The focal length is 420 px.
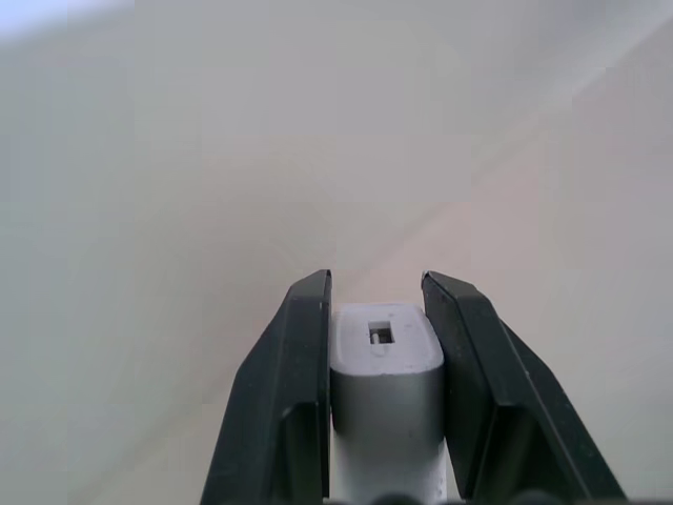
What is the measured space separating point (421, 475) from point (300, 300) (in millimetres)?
40

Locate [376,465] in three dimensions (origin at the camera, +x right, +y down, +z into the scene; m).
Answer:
(0.007, 0.039, 0.075)

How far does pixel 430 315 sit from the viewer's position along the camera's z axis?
0.089 metres

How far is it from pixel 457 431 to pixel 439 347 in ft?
0.050

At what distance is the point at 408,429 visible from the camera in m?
0.073

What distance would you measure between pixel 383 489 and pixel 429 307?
0.037 meters

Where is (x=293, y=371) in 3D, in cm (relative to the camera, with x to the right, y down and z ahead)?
(-0.6, 1.8, 6.3)

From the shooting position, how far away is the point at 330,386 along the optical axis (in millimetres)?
73

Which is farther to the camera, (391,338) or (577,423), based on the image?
(391,338)

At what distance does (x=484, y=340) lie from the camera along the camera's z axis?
2.67 inches

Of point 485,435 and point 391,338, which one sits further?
point 391,338

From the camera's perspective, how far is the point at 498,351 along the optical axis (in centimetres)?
6.6

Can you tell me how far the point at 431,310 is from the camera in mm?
88

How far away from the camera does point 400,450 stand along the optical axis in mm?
74

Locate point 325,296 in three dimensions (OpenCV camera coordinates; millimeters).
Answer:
(-2, 8, 81)

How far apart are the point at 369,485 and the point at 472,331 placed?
3.5cm

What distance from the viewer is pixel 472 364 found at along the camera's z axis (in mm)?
65

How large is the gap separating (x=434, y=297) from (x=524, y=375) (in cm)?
2.8

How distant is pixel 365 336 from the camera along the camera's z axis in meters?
0.080

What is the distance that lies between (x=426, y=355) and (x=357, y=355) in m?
0.013
